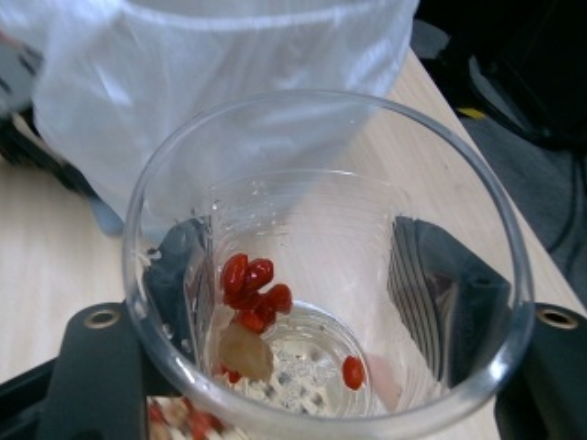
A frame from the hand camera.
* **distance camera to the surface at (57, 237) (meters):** 0.35
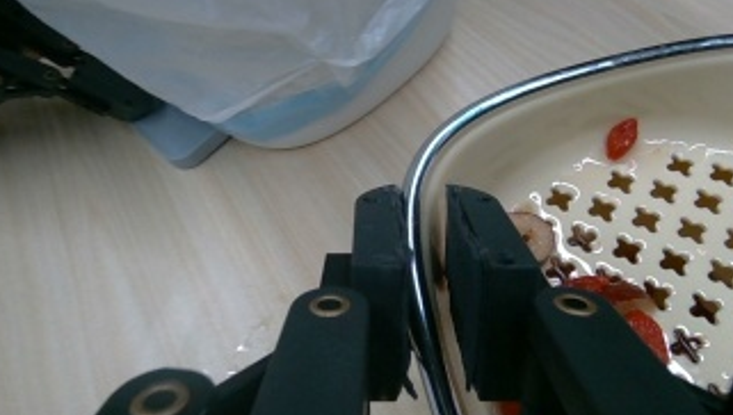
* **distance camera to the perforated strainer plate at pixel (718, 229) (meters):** 0.13
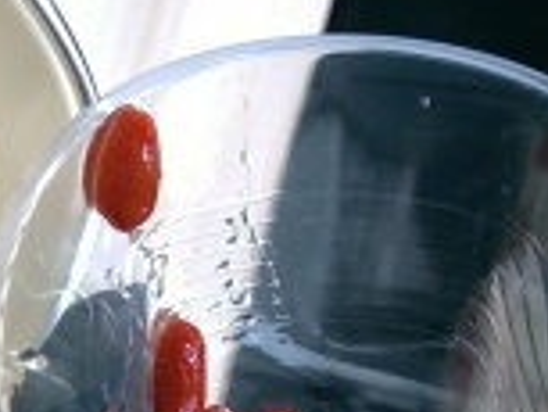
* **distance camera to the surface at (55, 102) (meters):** 0.18
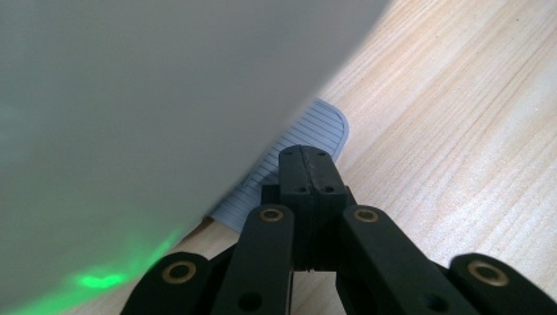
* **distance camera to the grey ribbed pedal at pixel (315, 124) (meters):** 0.13
